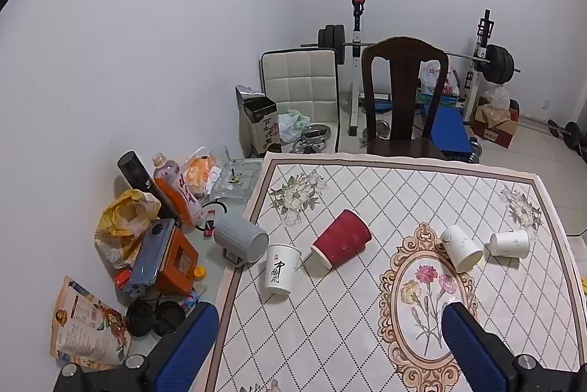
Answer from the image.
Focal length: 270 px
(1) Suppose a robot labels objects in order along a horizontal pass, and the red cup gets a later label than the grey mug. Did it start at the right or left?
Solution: left
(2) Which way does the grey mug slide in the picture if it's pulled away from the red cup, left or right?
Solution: left
